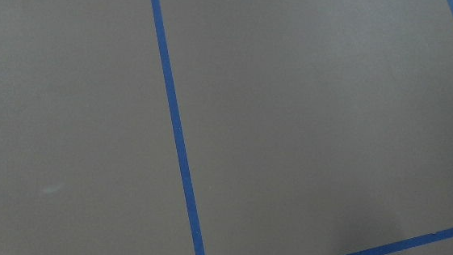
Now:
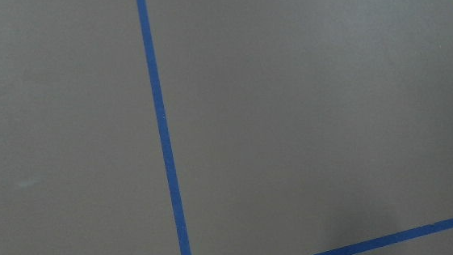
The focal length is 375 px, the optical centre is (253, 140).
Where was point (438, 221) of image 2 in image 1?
[439, 229]
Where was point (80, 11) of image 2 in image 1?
[102, 28]
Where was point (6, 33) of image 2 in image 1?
[32, 48]
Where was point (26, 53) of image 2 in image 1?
[51, 67]
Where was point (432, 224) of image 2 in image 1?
[434, 232]
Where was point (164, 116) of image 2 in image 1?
[180, 128]
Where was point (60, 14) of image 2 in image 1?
[83, 31]
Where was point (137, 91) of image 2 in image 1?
[155, 103]
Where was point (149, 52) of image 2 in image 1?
[167, 66]
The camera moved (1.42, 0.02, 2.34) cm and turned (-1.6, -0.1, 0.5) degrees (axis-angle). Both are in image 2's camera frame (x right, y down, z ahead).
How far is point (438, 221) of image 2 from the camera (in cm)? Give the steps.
Same point in image 1: (439, 229)
Lens distortion: small
Corrected for the turn = (439, 229) rotated by (1.6, 0.1, -0.5) degrees = (439, 216)
Shift in y = 216 - 221 = -5 px, too small to triangulate
Depth by eye ≈ 42.1 cm
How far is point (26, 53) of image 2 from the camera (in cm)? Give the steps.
Same point in image 1: (51, 67)
Lens distortion: small
Corrected for the turn = (51, 67) rotated by (1.6, 0.1, -0.5) degrees = (50, 58)
Shift in x = 50 - 26 = 24 px
Pixels from centre = 50 - 253 = -203 px
Depth = (focal length · move right - pixels from centre · move ahead) / shift = (375 · 1.42 - (-203) · 2.34) / 24 = (532.5 - (-475.02)) / 24 = 1007.52 / 24 = 42.0 cm
